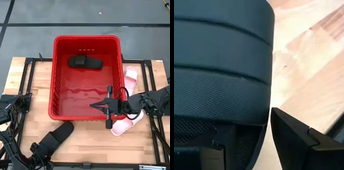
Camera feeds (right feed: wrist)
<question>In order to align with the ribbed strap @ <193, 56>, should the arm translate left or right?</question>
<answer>left</answer>
